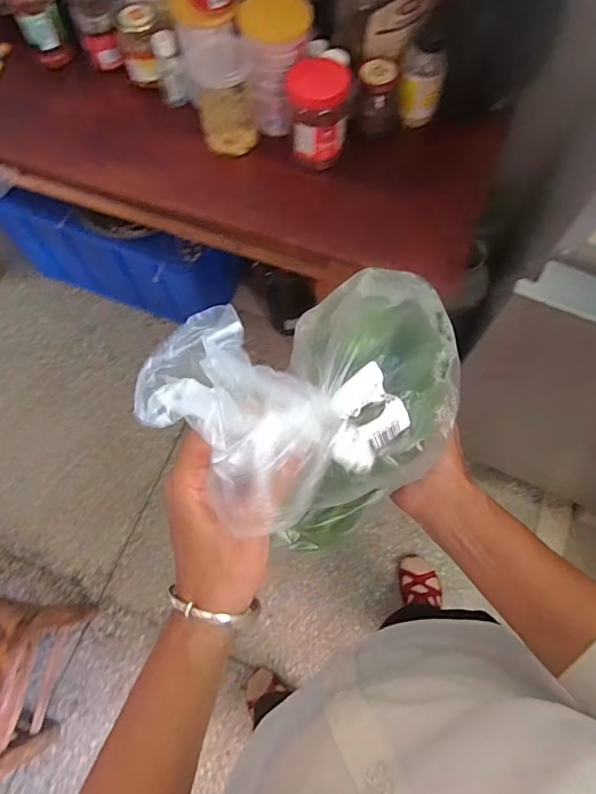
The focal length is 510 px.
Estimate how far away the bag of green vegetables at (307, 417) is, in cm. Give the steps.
Opposite edges: (134, 402), (459, 402)
Physical span ≈ 20.7 cm
Apparent span = 459 − 134 = 325 px
Depth = focal length × physical span ÷ apparent span = 510 × 20.7 ÷ 325 = 32.5 cm
